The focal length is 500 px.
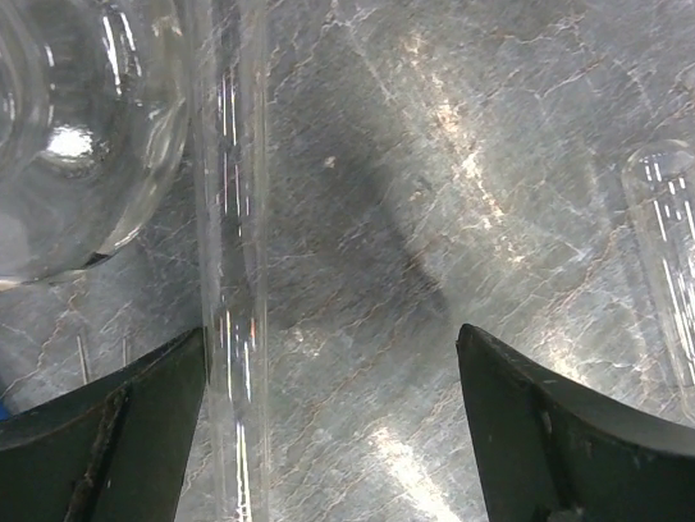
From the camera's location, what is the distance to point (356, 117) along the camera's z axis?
5.27 inches

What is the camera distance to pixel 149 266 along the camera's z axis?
0.142m

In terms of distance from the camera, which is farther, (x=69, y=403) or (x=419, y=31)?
(x=419, y=31)

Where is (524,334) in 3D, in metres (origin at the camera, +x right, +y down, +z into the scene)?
(0.058, 0.024, 0.164)

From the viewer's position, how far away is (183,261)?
142 millimetres

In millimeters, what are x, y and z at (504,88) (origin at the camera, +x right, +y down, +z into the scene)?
(42, -46, 136)

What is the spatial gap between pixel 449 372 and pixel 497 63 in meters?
0.095

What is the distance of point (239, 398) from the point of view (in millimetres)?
161

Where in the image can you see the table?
(434, 161)

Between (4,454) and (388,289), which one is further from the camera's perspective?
(388,289)

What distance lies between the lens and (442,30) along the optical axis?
12.9 centimetres

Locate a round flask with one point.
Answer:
[35,110]

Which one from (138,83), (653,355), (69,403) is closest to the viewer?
(69,403)

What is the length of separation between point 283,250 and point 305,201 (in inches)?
0.61

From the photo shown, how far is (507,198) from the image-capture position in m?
0.147

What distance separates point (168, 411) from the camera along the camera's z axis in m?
0.113

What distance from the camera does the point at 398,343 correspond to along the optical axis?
0.160 metres

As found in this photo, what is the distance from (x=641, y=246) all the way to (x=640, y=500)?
11.7 cm
